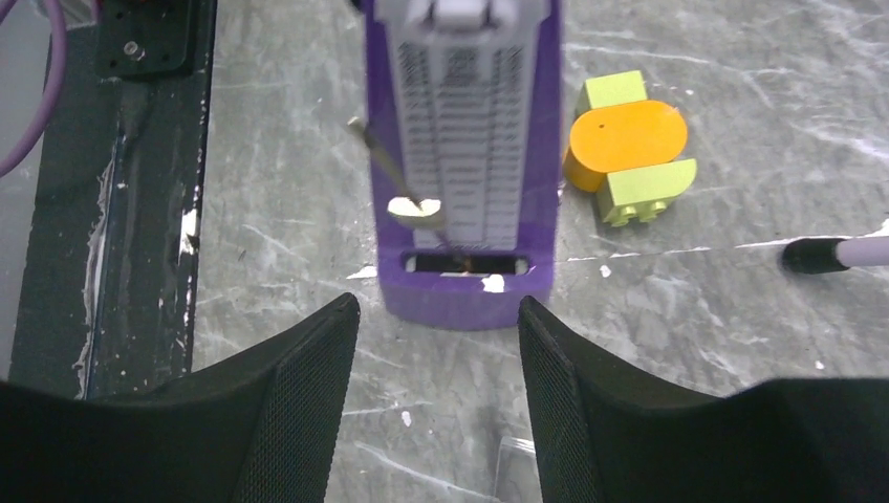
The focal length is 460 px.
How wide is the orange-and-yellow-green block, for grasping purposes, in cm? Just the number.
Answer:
8
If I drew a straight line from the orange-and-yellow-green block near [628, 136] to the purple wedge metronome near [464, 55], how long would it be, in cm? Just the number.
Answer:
18
